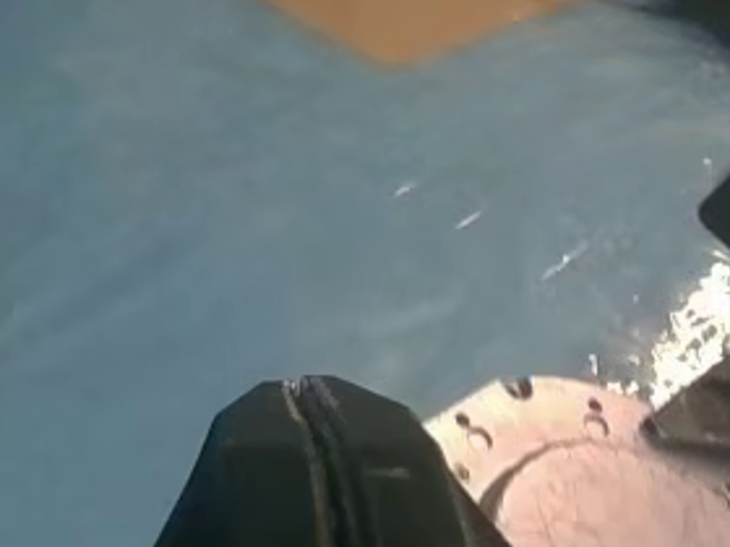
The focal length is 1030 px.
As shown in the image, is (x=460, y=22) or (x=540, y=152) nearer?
(x=540, y=152)

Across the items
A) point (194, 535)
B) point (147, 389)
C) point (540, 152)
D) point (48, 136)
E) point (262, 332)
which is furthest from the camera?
point (540, 152)

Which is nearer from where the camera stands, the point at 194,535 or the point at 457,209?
the point at 194,535

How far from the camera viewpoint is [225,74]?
1.374ft

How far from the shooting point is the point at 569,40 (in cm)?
58.8

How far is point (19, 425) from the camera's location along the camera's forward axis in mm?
232

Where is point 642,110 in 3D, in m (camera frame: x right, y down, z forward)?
(0.134, -0.079, 0.536)

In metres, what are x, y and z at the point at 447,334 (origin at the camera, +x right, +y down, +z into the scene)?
(0.025, 0.019, 0.322)

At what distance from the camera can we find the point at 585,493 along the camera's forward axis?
20.0 cm

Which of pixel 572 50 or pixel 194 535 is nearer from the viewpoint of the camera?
pixel 194 535

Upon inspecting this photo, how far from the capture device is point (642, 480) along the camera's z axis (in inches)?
8.27

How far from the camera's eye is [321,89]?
0.436 m

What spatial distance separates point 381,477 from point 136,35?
379 millimetres

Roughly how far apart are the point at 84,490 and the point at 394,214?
17.9 centimetres

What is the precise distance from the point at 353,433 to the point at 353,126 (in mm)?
344

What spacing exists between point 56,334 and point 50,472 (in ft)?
0.159

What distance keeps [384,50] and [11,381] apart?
297 mm

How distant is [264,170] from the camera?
366mm

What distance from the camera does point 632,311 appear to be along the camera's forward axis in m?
0.371

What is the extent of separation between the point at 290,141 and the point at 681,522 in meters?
0.227

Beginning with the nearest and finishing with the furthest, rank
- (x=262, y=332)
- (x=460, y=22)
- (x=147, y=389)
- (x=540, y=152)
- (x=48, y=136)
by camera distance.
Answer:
(x=147, y=389) → (x=262, y=332) → (x=48, y=136) → (x=540, y=152) → (x=460, y=22)

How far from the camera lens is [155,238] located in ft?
1.019

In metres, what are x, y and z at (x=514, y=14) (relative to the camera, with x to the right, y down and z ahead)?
(0.081, -0.144, 0.597)
